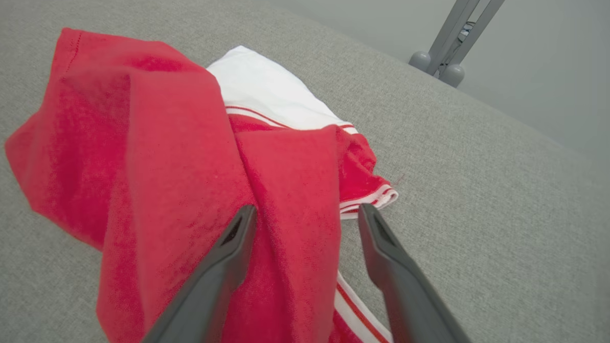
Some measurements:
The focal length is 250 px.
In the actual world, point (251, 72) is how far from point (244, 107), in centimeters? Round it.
About 5 centimeters apart.
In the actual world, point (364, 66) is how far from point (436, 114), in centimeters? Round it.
About 9 centimeters apart.
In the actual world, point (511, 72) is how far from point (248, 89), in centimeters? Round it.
About 51 centimeters apart.
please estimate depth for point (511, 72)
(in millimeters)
It's roughly 452 millimeters from the lens.
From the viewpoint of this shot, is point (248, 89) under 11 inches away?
yes
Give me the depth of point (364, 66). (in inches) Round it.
Maybe 11 inches.
